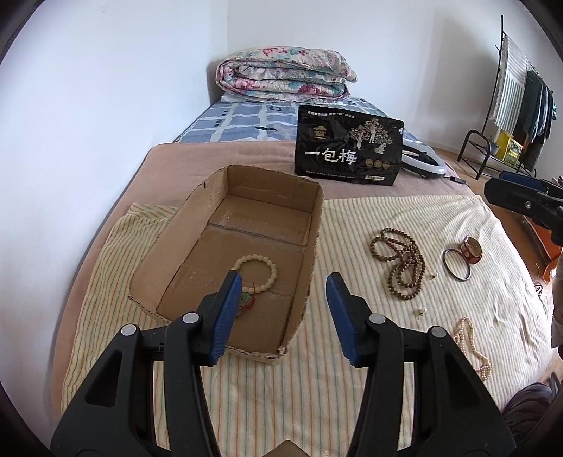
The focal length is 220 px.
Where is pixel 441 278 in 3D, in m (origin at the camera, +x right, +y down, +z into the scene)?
(0.257, 0.091, 0.271)

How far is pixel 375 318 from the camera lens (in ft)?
0.242

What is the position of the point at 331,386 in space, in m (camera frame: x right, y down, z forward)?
(0.052, 0.174, 0.175)

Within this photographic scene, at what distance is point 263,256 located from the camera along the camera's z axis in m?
0.286

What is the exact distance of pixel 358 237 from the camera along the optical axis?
329mm

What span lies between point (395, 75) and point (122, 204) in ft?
6.239

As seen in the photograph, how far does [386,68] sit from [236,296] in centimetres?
186.9

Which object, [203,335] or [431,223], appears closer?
[203,335]

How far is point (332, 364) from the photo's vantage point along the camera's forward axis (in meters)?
0.194

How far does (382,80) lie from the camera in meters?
1.306

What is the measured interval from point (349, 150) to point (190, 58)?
759mm

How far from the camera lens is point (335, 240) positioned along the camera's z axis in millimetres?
325

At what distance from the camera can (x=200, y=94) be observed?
2.752 feet

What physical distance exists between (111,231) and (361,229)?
43.8cm

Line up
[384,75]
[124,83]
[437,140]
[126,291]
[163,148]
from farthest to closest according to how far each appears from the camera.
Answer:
[437,140] → [384,75] → [163,148] → [124,83] → [126,291]

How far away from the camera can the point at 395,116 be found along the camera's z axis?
1.520 meters

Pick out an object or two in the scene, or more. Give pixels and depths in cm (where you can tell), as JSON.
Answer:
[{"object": "reddish watch", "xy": [470, 249]}, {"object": "pearl necklace", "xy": [472, 346]}, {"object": "dark bangle", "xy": [456, 264]}, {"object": "striped cloth", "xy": [317, 387], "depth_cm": 17.6}, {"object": "cardboard box", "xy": [169, 246], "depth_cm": 24.2}]

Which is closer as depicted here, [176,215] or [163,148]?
[176,215]
